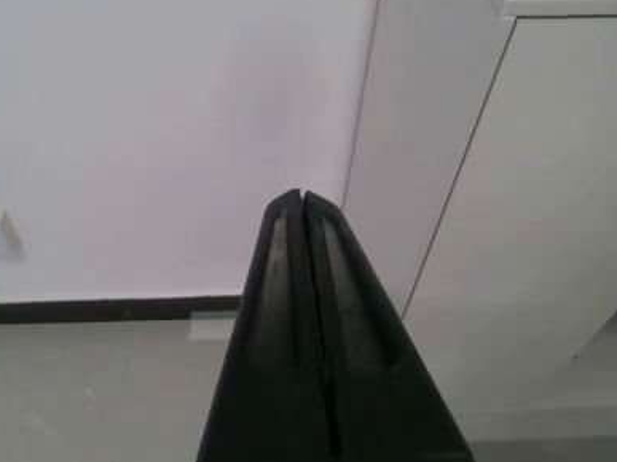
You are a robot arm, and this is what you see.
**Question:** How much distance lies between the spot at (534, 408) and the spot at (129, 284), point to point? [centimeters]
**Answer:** about 77.1 centimeters

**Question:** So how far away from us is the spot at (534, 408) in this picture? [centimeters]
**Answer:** about 91.7 centimeters

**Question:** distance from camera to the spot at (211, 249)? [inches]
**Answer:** about 38.1 inches

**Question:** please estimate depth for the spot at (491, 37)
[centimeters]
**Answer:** about 37.3 centimeters

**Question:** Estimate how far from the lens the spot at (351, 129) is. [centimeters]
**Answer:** about 79.7 centimeters

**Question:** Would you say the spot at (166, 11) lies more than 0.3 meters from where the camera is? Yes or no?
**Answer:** yes

